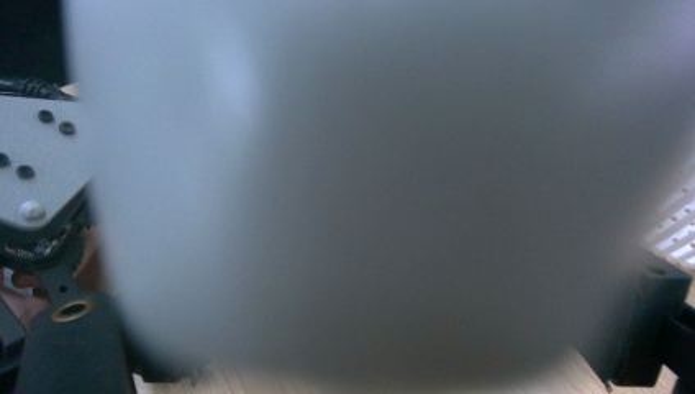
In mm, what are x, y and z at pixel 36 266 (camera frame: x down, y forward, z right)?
(30, 153, -134)

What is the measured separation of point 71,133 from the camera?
0.134 m

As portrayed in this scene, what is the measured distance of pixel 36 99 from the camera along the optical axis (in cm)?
13.4

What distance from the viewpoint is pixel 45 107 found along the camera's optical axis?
0.135 meters

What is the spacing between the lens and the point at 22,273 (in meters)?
0.151

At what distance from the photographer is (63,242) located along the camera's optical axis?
0.520 ft

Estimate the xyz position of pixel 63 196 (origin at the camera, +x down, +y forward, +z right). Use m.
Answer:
(0.000, 0.137, -0.110)

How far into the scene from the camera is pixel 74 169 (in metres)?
0.137

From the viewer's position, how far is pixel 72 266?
162mm

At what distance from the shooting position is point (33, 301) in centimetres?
15.3

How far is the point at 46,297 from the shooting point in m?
0.157

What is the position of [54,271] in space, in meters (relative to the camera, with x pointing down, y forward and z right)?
(0.033, 0.157, -0.130)
